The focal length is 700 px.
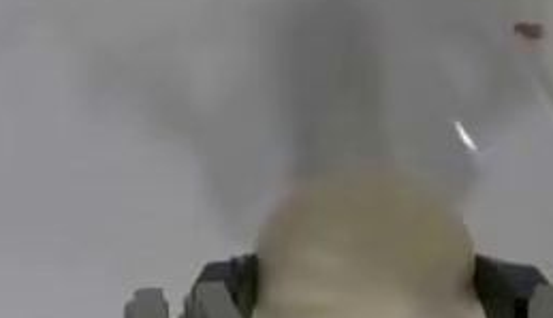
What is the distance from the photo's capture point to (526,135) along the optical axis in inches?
11.45

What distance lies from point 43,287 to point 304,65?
13.6cm

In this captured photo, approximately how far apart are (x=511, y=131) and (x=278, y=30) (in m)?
0.107

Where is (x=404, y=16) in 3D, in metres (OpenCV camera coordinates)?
(0.054, -0.060, 0.286)

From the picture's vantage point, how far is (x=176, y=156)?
0.293 metres

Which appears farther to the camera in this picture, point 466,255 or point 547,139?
point 547,139

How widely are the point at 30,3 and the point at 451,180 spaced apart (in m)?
0.184

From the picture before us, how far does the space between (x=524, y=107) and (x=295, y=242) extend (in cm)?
12.5

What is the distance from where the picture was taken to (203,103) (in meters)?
0.292

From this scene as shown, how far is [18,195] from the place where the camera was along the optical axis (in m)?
0.285

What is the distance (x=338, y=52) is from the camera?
0.291 m

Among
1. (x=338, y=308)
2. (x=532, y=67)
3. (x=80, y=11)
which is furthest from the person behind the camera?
(x=532, y=67)

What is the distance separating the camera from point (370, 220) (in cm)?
23.2

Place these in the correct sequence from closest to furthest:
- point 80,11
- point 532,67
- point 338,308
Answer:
1. point 338,308
2. point 80,11
3. point 532,67

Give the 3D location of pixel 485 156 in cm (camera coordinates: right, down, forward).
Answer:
(8.9, -0.1, 29.2)

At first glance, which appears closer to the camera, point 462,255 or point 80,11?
point 462,255

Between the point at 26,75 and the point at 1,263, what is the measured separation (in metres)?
0.074

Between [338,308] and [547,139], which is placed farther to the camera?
[547,139]

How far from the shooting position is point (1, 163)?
283 millimetres

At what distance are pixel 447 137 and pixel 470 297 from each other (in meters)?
0.086

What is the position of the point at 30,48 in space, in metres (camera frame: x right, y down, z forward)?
(-0.095, -0.044, 0.279)

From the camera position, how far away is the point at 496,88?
29.0 cm

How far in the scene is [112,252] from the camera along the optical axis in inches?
11.43
